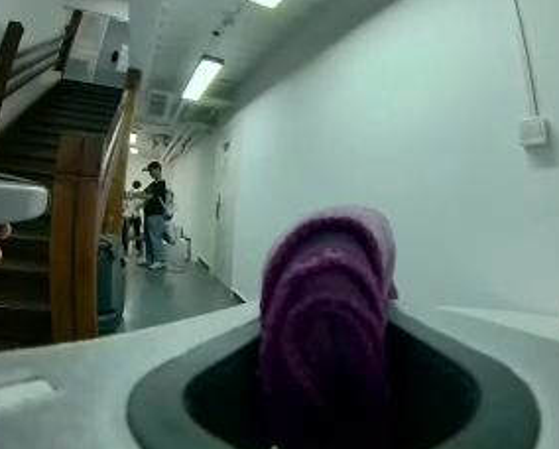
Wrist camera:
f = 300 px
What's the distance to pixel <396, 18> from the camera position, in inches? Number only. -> 45.9
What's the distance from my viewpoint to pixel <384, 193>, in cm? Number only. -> 132.5
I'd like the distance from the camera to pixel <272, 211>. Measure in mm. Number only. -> 2487
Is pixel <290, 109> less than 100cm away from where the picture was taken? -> No.
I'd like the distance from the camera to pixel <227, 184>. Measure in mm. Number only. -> 3740
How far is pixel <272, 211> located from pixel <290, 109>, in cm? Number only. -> 85.1
